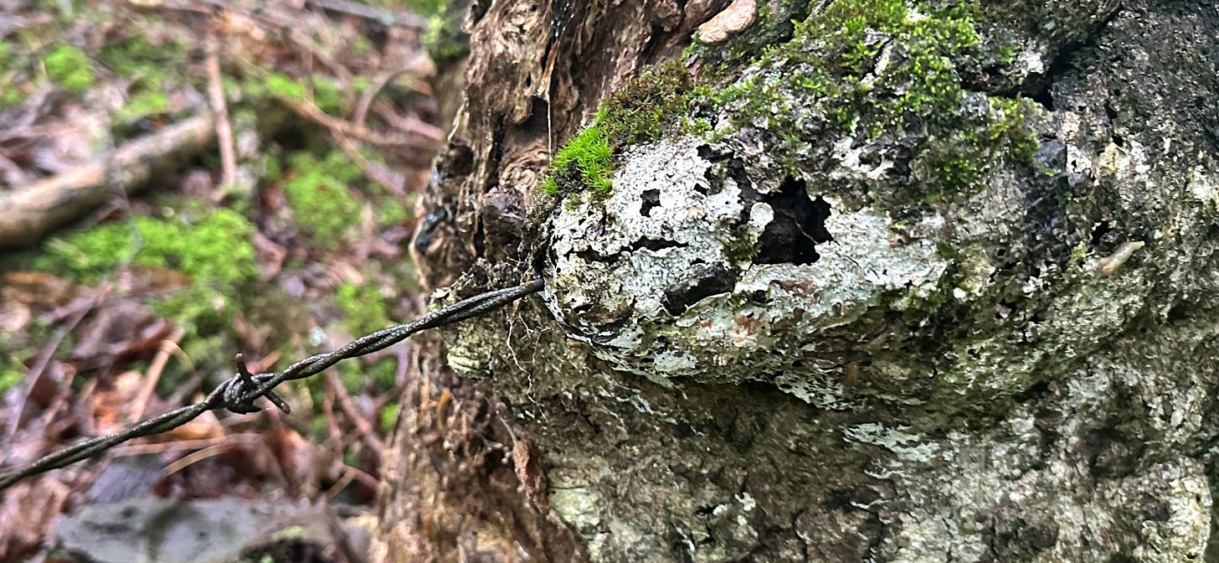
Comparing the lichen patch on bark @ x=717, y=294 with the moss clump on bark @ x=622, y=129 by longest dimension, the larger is the lichen patch on bark.
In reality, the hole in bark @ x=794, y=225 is 22 mm wide.
